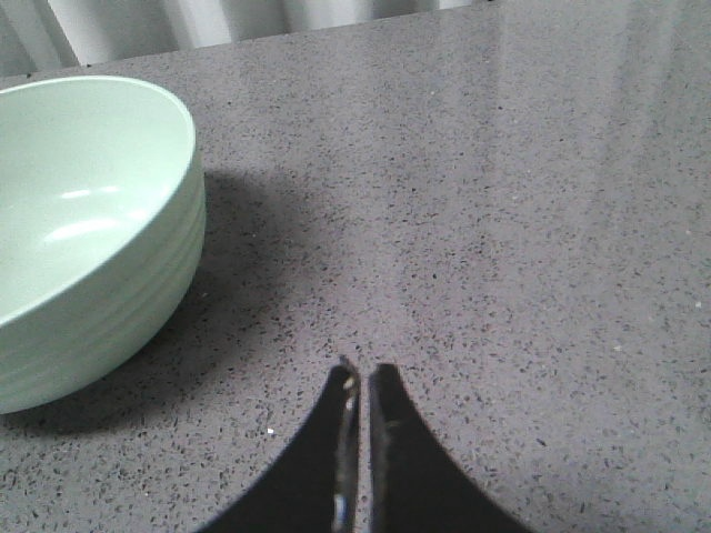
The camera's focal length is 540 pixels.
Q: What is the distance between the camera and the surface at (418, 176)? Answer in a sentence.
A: The surface at (418, 176) has a depth from the camera of 36.4 cm.
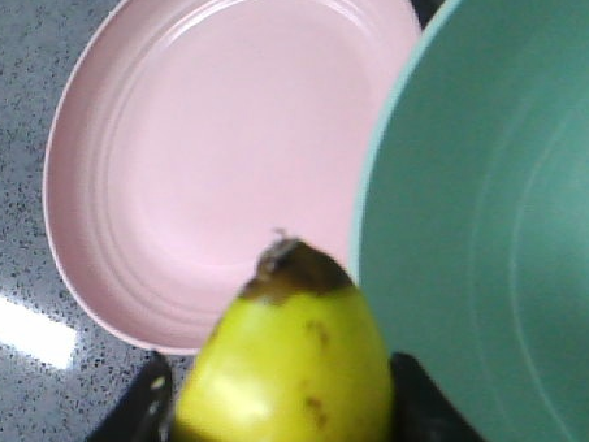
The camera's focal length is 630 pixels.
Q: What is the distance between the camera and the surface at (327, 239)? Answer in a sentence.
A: The surface at (327, 239) has a depth from the camera of 25.3 cm.
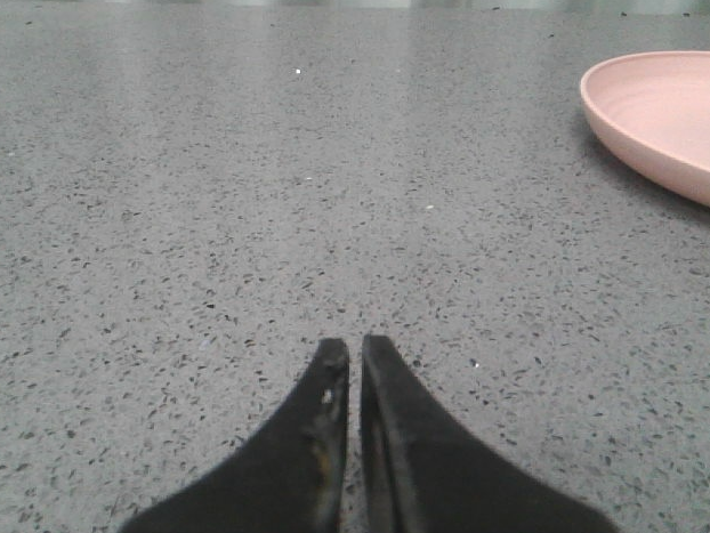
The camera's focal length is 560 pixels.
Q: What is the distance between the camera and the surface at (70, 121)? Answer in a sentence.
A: The surface at (70, 121) has a depth from the camera of 33.1 cm.
